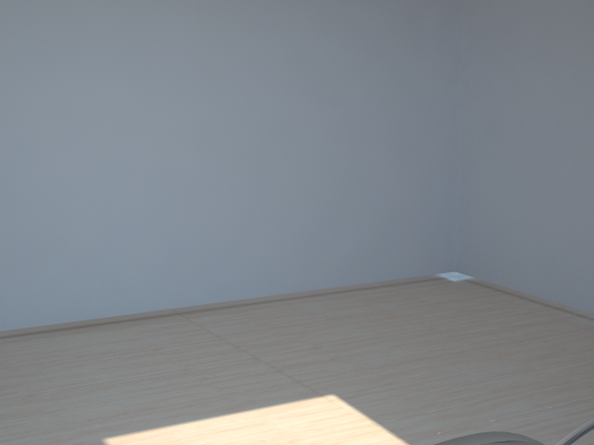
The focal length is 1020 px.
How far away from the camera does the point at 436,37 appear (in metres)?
7.52

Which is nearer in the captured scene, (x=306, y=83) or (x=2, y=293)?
(x=2, y=293)

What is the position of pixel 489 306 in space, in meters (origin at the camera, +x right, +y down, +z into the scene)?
(1.33, 0.58, 7.01)

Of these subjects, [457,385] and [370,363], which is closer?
[457,385]

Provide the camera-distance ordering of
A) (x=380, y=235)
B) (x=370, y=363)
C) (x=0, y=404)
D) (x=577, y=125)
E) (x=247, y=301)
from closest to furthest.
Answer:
(x=0, y=404) < (x=370, y=363) < (x=577, y=125) < (x=247, y=301) < (x=380, y=235)

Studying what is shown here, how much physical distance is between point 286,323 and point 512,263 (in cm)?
182

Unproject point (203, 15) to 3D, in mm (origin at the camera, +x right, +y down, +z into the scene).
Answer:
(-592, -1318, 6617)

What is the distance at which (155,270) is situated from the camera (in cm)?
671

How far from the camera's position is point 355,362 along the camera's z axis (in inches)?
226

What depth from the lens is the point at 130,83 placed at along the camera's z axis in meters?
6.45

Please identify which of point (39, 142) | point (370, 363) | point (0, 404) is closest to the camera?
point (0, 404)

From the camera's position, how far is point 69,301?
6461 millimetres

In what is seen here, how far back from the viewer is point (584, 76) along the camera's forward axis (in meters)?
6.56

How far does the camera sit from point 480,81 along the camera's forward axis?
749 cm

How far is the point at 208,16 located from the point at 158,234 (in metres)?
1.43

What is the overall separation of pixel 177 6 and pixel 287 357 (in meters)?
2.34

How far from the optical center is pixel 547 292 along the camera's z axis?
702 centimetres

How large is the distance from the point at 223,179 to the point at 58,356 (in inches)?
65.8

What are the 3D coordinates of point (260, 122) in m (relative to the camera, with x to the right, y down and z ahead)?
(-0.25, -0.67, 6.92)

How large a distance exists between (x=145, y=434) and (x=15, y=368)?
1313 mm

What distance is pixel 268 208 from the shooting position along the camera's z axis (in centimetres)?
705

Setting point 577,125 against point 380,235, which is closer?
point 577,125

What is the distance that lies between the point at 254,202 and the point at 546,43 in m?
2.24
